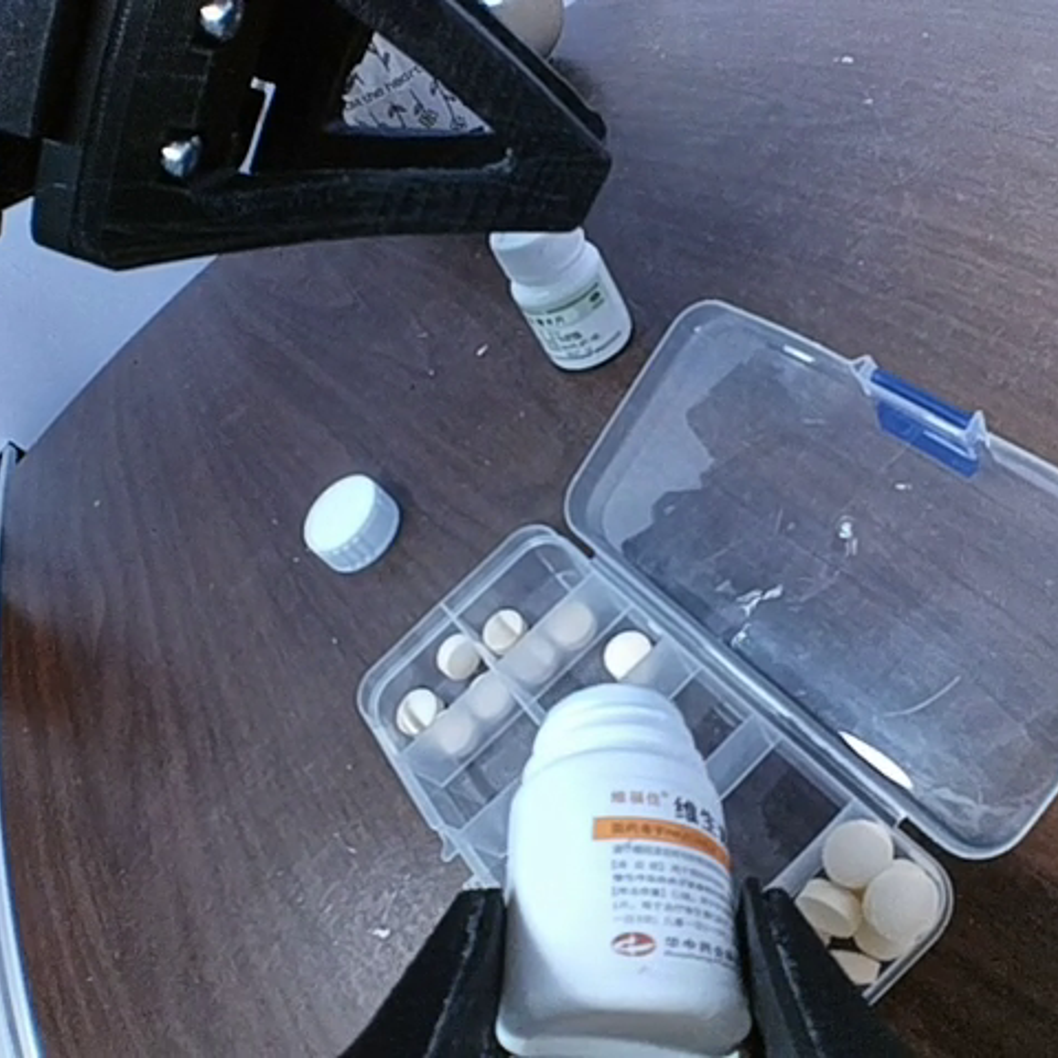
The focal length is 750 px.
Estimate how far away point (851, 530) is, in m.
0.17
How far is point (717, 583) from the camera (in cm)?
17.3
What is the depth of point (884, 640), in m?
0.15
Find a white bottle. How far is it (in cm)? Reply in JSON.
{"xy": [624, 946], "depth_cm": 7.6}
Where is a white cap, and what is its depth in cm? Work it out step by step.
Position in the image: (353, 519)
Edges: (321, 556), (385, 492)
Size in the image = sqrt((385 - 321)^2 + (556 - 492)^2) = 91 px
Real size: about 2.8 cm
Depth = focal length * real size / size in the image = 750 * 2.8 / 91 = 23.1 cm
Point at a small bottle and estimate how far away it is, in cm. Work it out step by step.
Position in the image: (565, 292)
Edges: (522, 311), (607, 269)
Size in the image = sqrt((607 - 522)^2 + (311 - 269)^2) = 95 px
Real size: about 2.9 cm
Depth = focal length * real size / size in the image = 750 * 2.9 / 95 = 22.9 cm
